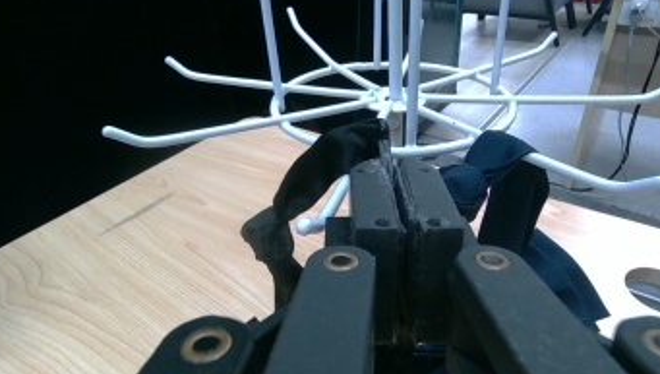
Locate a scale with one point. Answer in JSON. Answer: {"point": null}
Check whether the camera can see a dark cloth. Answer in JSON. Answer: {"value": true}
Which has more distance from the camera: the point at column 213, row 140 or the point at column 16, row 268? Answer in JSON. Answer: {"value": "point at column 213, row 140"}
